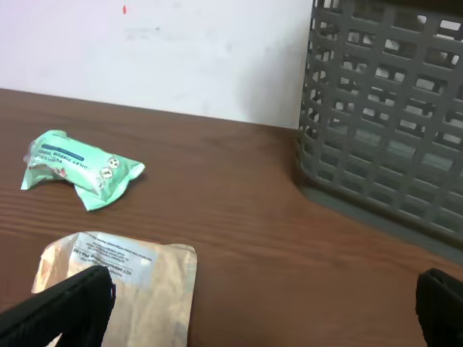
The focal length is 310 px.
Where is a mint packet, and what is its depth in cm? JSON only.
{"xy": [74, 169], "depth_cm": 34.6}
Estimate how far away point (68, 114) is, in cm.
53.1
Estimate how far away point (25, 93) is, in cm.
57.7
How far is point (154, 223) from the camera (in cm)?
34.6
